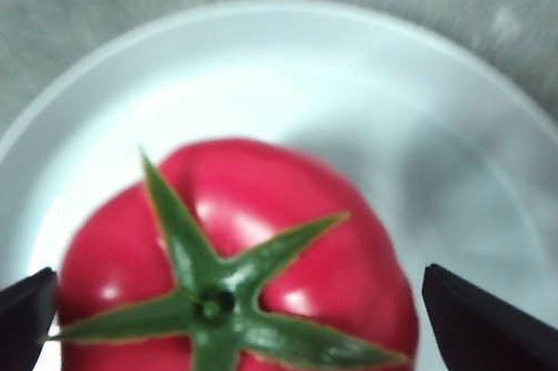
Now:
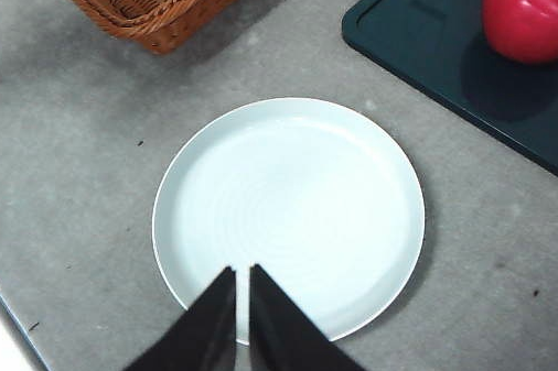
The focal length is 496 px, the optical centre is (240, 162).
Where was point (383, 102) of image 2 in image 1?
[539, 14]
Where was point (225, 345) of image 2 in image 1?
on the gripper
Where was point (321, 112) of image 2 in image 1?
[378, 44]
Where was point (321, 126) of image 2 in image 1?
[373, 78]
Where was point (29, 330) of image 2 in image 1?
out of view
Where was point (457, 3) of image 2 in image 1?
out of view
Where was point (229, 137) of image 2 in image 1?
[140, 91]
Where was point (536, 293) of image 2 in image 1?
out of view
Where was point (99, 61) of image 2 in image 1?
out of view
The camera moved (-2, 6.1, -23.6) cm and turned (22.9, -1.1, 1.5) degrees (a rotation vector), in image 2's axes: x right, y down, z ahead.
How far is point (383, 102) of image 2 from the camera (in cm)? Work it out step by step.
Match in image 1: (539, 14)
Lens distortion: small
Corrected for the turn = (539, 14) rotated by (-22.9, 1.1, -1.5) degrees = (539, 208)
Shift in x = 539 - 383 = 156 px
Pixels from centre = 539 - 240 = 299 px
Depth = (focal length × move right - pixels from centre × move ahead) / shift = (496 × (-2) - 299 × (-23.6)) / 156 = (-992 - (-7056.4)) / 156 = 6064.4 / 156 = 38.9 cm
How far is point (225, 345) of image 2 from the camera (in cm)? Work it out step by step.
Match in image 1: it moves with the camera, so can't triangulate
Depth ≈ 9.7 cm
